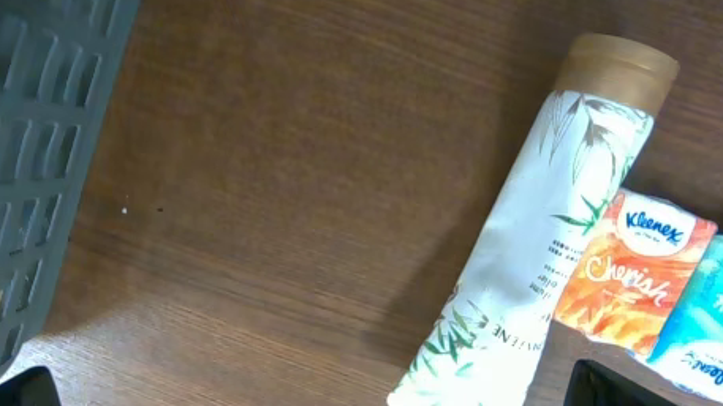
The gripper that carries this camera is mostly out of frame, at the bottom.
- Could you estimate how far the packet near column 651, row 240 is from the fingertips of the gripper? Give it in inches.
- roughly 9.1 in
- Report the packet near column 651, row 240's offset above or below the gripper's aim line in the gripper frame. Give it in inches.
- down 2.1 in
